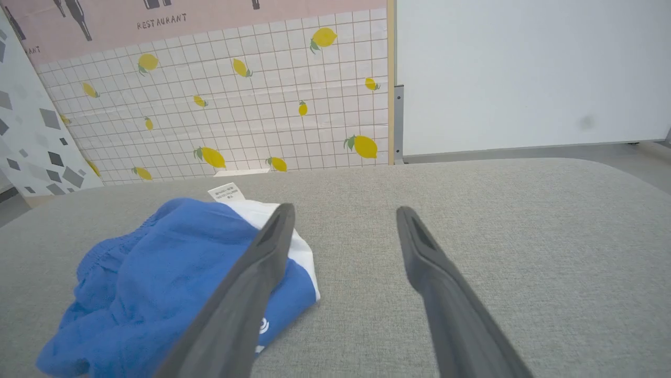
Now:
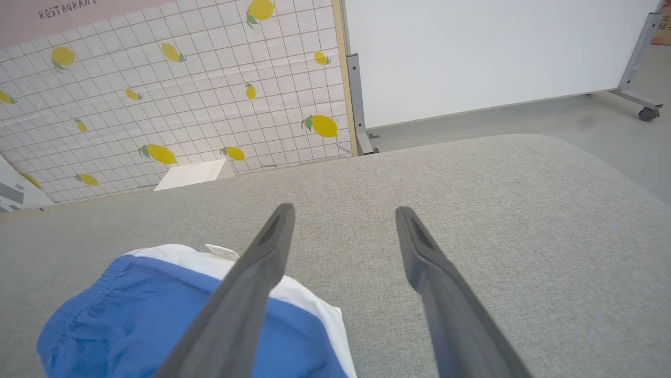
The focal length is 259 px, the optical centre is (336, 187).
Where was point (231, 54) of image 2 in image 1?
[291, 74]
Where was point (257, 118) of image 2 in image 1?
[305, 134]
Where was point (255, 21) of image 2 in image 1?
[317, 47]
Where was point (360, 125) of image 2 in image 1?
[398, 151]
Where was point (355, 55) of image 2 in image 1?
[401, 86]
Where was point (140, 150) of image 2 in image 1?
[195, 151]
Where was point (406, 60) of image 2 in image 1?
[448, 94]
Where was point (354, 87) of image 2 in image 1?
[396, 115]
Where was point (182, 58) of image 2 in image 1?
[249, 73]
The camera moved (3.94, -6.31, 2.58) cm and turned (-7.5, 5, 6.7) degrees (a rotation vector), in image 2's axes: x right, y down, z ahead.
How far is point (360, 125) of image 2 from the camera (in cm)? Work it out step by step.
Same point in image 1: (398, 151)
Lens distortion: small
Corrected for the turn = (398, 151) rotated by (7.5, -5, -6.7) degrees = (369, 111)
Shift in y = 111 - 125 = -14 px
Pixels from centre = 111 - 187 = -76 px
Depth = (focal length × move down - pixels from centre × move ahead) / shift = (259 × (-6.31) - (-76) × 2.58) / (-14) = (-1634.29 - (-196.08)) / (-14) = -1438.21 / (-14) = 102.7 cm
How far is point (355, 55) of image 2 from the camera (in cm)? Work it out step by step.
Same point in image 1: (401, 86)
Lens distortion: small
Corrected for the turn = (401, 86) rotated by (7.5, -5, -6.7) degrees = (366, 41)
Shift in y = 41 - 55 = -14 px
Pixels from centre = 41 - 187 = -146 px
Depth = (focal length × move down - pixels from centre × move ahead) / shift = (259 × (-6.31) - (-146) × 2.58) / (-14) = (-1634.29 - (-376.68)) / (-14) = -1257.61 / (-14) = 89.8 cm
